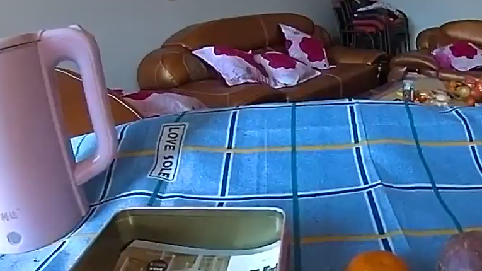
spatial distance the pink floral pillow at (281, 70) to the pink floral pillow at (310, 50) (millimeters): 650
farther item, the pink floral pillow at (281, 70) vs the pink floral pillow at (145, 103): pink floral pillow at (281, 70)
